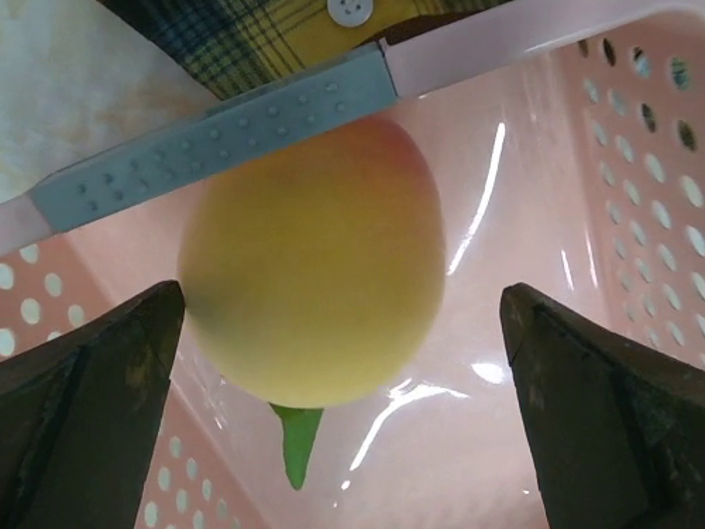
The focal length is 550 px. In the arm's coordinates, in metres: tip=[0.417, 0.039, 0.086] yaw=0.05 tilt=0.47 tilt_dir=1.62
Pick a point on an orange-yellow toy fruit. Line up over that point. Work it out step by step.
Orange-yellow toy fruit: pixel (312, 256)
Where the gripper would land: (343, 298)
Gap right in the image: about -0.007 m
Gap up in the image: about 0.018 m
Image right, in the arm's axes = (cos(yaw), sin(yaw)) = (cos(0.05), sin(0.05)) = (0.999, 0.050)
Image up, in the arm's axes = (-sin(yaw), cos(yaw)) = (-0.050, 0.999)
Move = gap right * image right + gap up * image up = -0.007 * (0.999, 0.050) + 0.018 * (-0.050, 0.999) = (-0.008, 0.018) m
Target = tip + move = (0.417, 0.039) + (-0.008, 0.018) = (0.409, 0.057) m
Distance to move = sqrt((-0.008)^2 + 0.018^2) = 0.01970 m
Lined up before the move (within 0.02 m)? 0.01970 < 0.02, so yes
